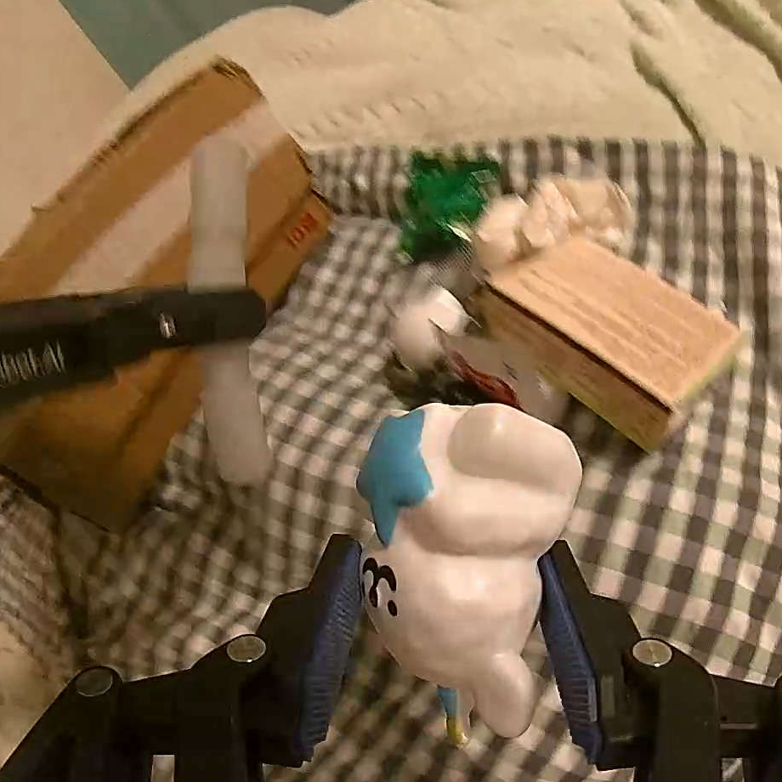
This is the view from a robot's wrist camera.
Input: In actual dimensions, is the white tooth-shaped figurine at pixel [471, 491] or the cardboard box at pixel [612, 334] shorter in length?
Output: white tooth-shaped figurine
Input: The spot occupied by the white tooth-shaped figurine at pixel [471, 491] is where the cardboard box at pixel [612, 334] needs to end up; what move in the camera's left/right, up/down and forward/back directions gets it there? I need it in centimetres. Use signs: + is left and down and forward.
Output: (6.2, 4.7, -10.6)
